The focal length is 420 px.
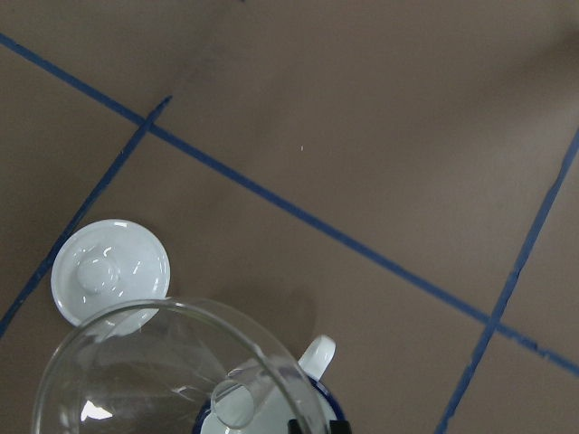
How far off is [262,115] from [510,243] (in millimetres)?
290

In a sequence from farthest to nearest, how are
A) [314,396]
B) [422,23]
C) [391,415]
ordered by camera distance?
1. [422,23]
2. [391,415]
3. [314,396]

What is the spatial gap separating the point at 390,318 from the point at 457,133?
0.211m

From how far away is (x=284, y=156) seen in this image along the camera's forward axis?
1.433 feet

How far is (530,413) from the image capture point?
15.86 inches

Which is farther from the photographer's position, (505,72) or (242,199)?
(505,72)

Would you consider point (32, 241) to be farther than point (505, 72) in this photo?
No

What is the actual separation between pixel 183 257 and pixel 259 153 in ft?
0.429

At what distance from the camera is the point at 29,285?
40.1 cm

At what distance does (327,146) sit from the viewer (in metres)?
0.441

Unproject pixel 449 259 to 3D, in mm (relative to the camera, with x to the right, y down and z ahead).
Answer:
(162, 42, 427)

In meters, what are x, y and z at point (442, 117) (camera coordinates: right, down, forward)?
(0.166, -0.109, 0.455)

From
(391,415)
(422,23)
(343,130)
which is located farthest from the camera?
(422,23)

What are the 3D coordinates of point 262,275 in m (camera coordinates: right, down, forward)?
(-0.026, 0.056, 0.414)

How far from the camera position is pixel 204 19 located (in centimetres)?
46.1

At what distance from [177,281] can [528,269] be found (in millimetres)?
354

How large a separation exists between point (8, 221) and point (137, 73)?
197 millimetres

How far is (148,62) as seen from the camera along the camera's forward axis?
44.8 centimetres

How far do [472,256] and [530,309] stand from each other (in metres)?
0.077

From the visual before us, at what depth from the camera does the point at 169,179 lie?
0.426 metres

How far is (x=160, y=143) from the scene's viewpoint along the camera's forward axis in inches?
17.03

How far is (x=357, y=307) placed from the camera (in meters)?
0.413

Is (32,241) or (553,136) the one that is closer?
(32,241)
